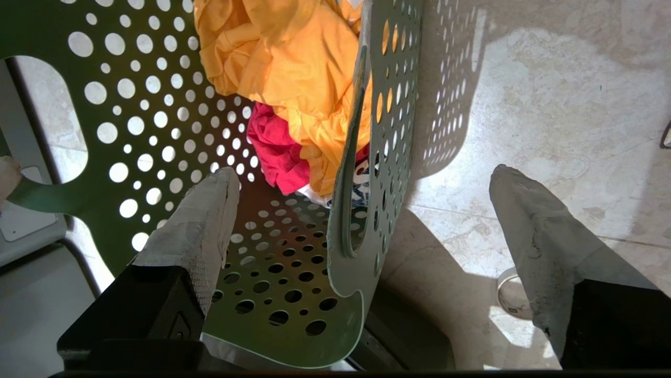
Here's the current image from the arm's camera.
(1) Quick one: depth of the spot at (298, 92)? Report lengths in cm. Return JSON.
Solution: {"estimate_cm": 37.4}
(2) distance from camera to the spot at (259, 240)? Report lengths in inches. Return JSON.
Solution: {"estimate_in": 17.2}
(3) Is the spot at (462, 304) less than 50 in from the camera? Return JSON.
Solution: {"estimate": true}
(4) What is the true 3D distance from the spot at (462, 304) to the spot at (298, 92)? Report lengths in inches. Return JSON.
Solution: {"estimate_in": 17.1}
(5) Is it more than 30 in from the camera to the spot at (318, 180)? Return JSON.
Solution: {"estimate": false}
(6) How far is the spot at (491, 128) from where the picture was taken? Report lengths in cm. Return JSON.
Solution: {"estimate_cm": 44.7}
